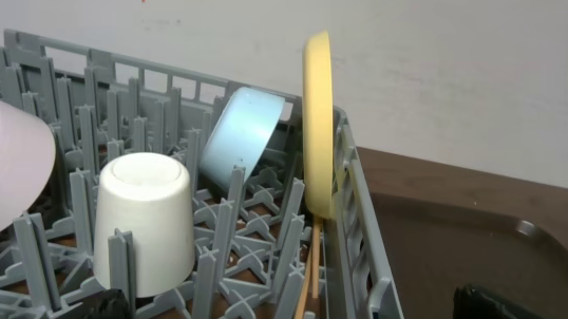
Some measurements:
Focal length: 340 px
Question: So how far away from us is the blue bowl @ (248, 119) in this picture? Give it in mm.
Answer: 313 millimeters

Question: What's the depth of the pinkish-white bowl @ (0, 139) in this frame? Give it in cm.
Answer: 22.9 centimeters

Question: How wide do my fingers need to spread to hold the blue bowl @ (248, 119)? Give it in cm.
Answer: 5.0 centimeters

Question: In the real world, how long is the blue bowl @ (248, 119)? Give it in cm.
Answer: 9.9 centimeters

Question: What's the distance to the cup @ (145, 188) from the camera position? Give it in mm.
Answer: 213 millimeters

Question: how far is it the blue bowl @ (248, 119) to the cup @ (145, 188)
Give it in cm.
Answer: 12.8 centimeters

